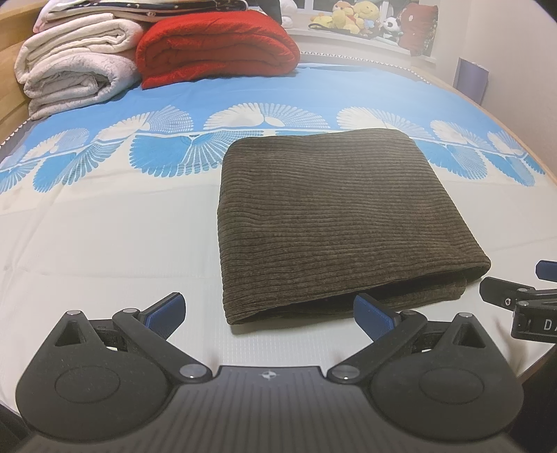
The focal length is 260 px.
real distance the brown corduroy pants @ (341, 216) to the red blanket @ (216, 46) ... 0.77 m
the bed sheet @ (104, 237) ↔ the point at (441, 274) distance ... 0.44 m
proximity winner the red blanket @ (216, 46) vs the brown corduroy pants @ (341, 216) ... The brown corduroy pants
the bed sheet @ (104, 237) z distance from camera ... 0.31 m
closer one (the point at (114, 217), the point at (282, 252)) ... The point at (282, 252)
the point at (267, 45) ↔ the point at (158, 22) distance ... 0.44 m
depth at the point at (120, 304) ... 0.25 m
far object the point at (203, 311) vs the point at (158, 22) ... The point at (158, 22)
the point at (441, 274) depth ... 0.25 m
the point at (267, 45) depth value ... 0.70 m
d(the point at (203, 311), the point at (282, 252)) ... 0.10 m
